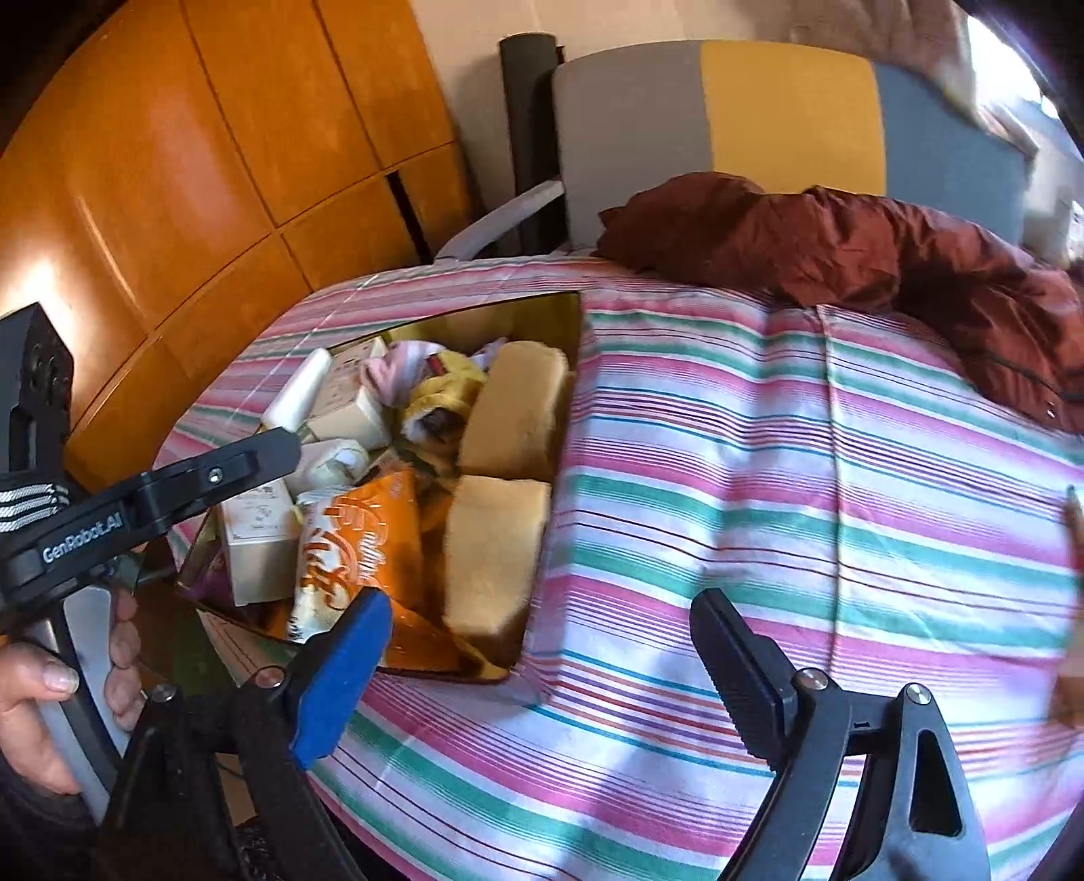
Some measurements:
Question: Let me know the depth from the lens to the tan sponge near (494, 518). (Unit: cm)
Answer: ~16.0 cm

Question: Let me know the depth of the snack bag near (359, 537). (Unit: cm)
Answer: ~17.5 cm

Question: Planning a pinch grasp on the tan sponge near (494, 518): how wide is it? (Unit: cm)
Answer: ~3.4 cm

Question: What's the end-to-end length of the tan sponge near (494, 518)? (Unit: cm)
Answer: ~6.5 cm

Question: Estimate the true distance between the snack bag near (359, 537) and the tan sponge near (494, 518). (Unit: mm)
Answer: ~67 mm

